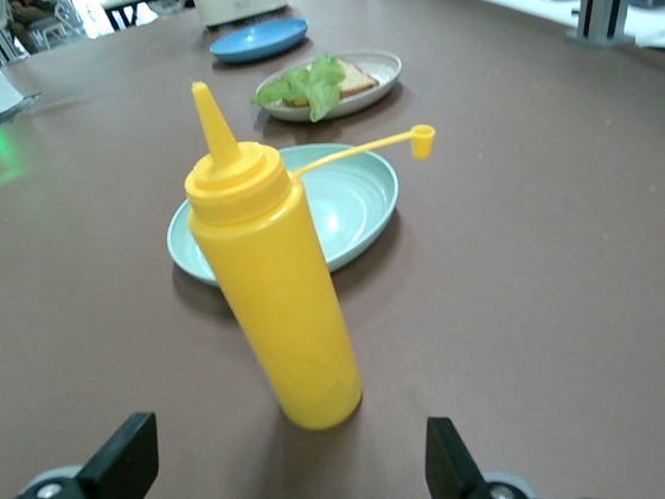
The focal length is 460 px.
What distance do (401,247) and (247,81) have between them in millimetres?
531

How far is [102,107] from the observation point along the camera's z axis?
0.82 metres

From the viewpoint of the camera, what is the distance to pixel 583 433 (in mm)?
216

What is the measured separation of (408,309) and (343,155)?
0.12m

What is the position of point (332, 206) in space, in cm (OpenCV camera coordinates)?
(0.0, -3.7, 40.1)

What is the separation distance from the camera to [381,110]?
0.56 meters

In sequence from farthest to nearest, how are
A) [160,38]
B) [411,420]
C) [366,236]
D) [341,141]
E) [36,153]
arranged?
[160,38] → [36,153] → [341,141] → [366,236] → [411,420]

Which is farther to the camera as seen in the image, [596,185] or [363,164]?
[363,164]

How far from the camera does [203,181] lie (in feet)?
0.53

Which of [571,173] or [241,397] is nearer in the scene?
[241,397]

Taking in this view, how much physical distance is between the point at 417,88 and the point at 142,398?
19.10 inches

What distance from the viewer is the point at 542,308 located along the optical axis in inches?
10.93

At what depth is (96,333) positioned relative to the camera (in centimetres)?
34.4

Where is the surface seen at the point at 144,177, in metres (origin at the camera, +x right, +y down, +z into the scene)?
(-0.226, -0.087, 0.549)

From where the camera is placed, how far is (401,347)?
0.28m

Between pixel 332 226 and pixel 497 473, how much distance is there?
8.66 inches

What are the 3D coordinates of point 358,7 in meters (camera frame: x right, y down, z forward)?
(0.058, -0.535, 1.021)

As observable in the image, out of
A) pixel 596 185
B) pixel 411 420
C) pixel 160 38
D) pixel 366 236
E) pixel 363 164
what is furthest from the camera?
pixel 160 38

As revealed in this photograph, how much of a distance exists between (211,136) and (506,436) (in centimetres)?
19.3

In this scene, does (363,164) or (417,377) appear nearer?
(417,377)

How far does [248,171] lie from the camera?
0.16m

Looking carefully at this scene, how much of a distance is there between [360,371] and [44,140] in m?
0.73

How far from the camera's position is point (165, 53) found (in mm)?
1055
